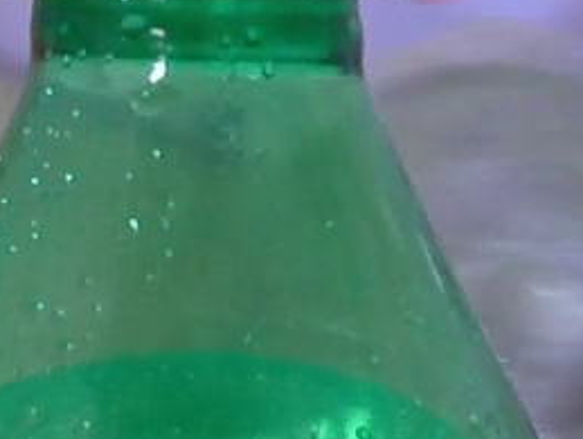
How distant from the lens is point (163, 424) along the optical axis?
2.53 inches

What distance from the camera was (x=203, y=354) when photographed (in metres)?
0.07

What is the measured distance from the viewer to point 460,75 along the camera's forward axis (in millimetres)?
273

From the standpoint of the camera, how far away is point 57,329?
6.6cm

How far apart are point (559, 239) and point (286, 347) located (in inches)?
10.93

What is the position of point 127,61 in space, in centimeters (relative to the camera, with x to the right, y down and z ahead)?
(-1.4, -1.3, 7.2)

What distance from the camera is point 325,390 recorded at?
0.223ft

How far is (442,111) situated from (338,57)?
0.20m

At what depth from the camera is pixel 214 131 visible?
0.233 ft

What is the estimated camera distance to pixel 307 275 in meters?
0.07

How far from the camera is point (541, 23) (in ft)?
1.69

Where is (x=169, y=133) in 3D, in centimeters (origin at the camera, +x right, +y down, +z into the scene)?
(-1.0, -0.7, 7.1)

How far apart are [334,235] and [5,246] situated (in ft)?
0.09

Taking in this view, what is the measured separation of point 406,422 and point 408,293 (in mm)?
11

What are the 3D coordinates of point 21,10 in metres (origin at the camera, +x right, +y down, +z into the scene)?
(-0.163, -0.127, 0.518)

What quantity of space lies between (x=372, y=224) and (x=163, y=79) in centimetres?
2.1

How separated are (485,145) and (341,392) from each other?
23.2cm

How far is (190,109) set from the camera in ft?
0.23
